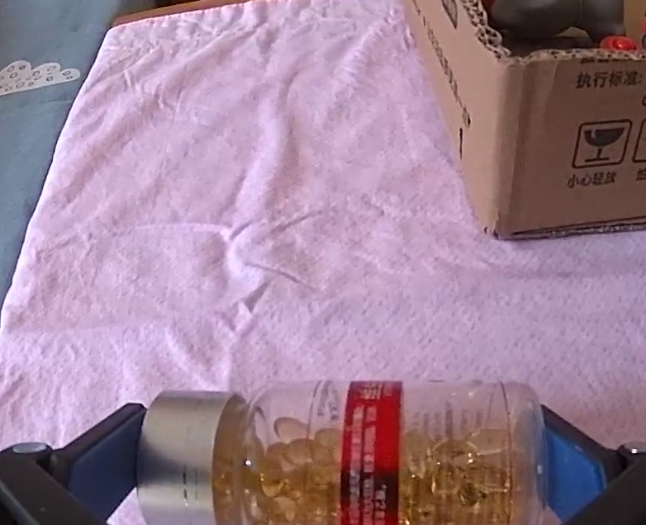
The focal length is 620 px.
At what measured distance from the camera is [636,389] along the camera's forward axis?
0.173 m

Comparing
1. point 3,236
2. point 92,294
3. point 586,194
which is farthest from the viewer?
point 3,236

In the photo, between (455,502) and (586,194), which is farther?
(586,194)

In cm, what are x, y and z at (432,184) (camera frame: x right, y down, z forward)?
(4.4, -3.2, 24.8)

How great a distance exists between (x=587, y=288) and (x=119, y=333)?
0.165m

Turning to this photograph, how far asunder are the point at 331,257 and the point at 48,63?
0.492 metres

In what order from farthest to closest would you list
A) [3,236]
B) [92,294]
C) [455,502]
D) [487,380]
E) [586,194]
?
[3,236] > [92,294] > [586,194] > [487,380] > [455,502]

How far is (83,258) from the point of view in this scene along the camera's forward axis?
9.35 inches

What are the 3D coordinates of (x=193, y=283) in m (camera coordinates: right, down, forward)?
(-0.047, 0.008, 0.223)

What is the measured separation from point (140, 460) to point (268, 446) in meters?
0.028

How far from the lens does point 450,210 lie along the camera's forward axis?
23.6 centimetres

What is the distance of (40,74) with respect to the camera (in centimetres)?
55.3

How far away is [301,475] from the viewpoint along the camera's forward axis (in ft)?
0.392

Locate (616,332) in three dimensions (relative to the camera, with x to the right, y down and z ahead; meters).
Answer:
(0.098, 0.023, 0.189)

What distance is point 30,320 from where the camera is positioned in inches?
8.53

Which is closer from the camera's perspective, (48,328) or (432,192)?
(48,328)

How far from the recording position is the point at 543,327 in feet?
0.638

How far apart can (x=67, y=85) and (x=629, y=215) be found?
0.502 metres

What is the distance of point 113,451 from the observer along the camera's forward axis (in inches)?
4.52

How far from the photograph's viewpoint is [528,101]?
175 millimetres

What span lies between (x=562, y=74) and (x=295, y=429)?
4.96 inches

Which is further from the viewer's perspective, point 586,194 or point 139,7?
point 139,7

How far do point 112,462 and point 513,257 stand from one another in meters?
0.156
